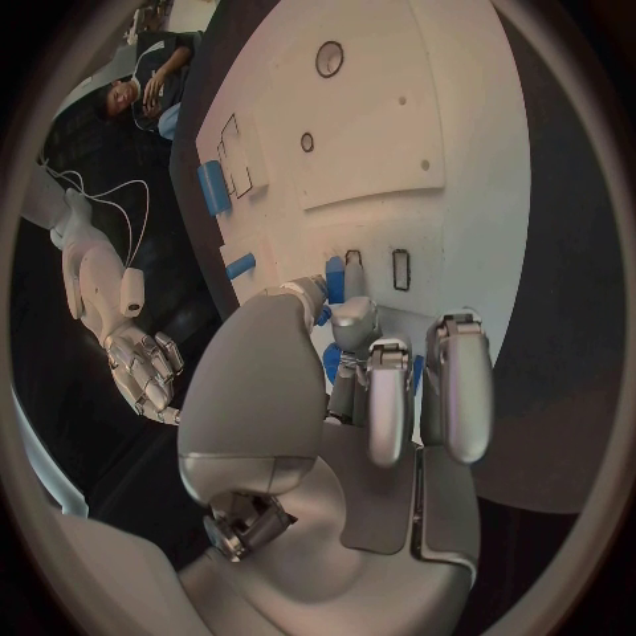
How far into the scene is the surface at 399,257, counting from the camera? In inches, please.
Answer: 4.3
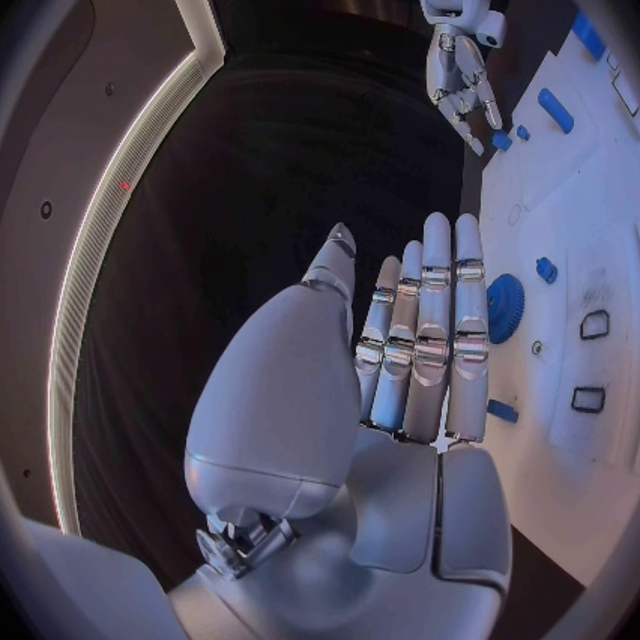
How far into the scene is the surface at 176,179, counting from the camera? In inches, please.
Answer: 28.5
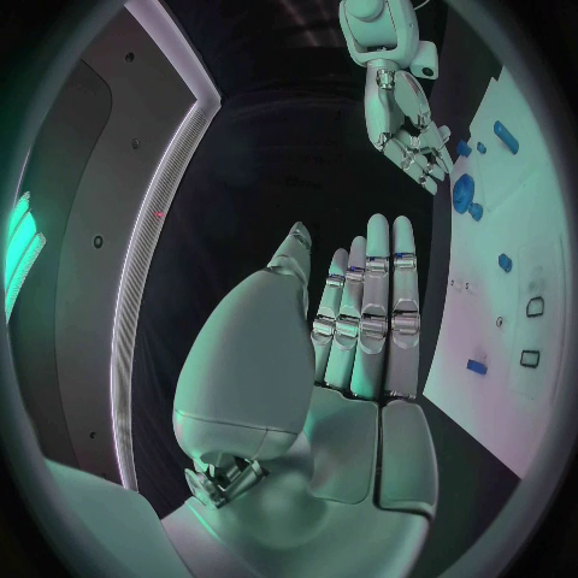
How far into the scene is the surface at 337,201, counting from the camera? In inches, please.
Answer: 24.7
